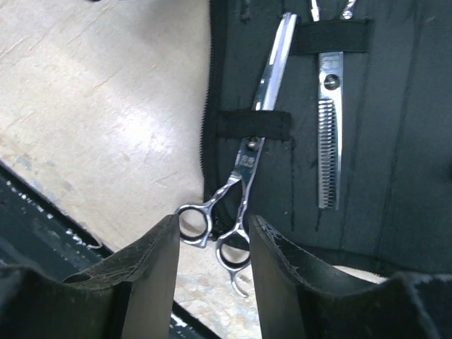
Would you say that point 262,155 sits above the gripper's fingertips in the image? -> Yes
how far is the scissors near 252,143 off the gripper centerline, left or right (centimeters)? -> right: 2.1
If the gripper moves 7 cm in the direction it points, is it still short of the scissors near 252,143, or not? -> No
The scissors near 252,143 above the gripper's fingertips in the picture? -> Yes
